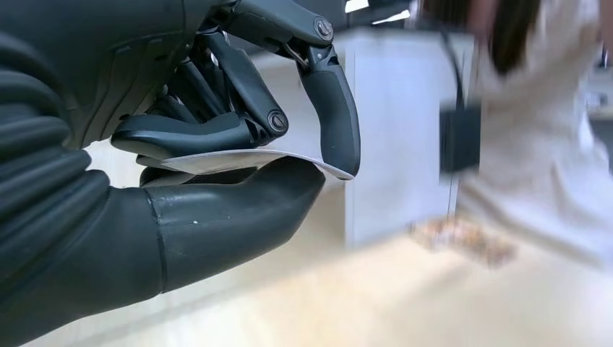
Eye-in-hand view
lens-to-point at [479, 179] distance: 55 cm
